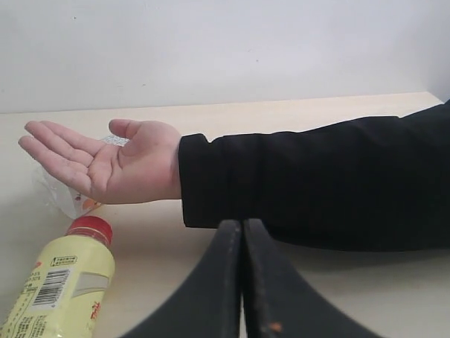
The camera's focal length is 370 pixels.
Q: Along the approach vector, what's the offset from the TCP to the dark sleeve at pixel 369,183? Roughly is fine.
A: 0.16 m
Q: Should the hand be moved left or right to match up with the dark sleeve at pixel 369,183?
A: right
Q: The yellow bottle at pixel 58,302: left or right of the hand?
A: left
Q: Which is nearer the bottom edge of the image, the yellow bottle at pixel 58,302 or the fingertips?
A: the yellow bottle at pixel 58,302
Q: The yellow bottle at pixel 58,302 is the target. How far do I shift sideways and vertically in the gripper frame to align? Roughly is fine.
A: 0.12 m to the left, then 0.12 m down
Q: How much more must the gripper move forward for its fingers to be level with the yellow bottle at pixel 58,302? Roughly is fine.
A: 0.10 m
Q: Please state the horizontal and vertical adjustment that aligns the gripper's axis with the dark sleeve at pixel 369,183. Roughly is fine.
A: 0.10 m to the right, then 0.05 m down
